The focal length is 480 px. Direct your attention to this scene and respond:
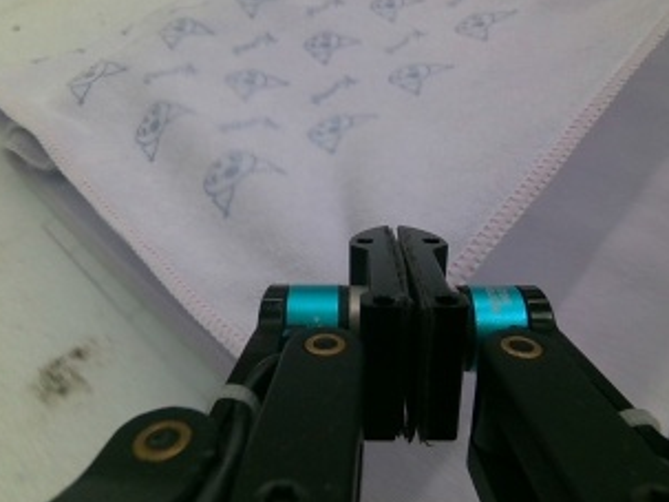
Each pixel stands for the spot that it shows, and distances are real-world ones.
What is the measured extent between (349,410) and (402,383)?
0.088 ft

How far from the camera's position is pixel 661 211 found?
204 mm

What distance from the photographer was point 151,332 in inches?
7.34

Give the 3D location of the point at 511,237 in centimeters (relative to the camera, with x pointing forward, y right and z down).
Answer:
(20.1, 7.5, -0.6)

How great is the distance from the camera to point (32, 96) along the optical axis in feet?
0.772

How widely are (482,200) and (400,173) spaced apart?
3.4 centimetres

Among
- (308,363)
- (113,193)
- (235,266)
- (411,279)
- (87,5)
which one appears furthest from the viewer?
(87,5)

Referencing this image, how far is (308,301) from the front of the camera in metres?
0.087

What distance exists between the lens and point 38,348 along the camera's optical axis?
186mm

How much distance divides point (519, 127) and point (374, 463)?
0.135 metres

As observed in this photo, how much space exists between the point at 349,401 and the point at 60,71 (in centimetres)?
26.2

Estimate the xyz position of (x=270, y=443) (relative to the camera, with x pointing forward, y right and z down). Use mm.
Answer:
(54, -7, 22)

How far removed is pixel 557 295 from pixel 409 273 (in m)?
0.116

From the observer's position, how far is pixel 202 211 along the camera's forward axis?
187mm

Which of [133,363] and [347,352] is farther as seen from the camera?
[133,363]

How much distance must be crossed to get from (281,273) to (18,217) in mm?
143

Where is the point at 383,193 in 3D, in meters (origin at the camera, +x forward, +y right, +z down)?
(0.179, 0.018, -0.021)

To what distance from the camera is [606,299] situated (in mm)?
182

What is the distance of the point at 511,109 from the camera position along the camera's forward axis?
19.6cm

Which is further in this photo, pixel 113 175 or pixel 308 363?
pixel 113 175

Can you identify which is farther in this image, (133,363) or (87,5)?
(87,5)

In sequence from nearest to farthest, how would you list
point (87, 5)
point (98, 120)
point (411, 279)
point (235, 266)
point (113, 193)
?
point (411, 279) → point (235, 266) → point (113, 193) → point (98, 120) → point (87, 5)

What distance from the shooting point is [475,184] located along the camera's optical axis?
0.564ft
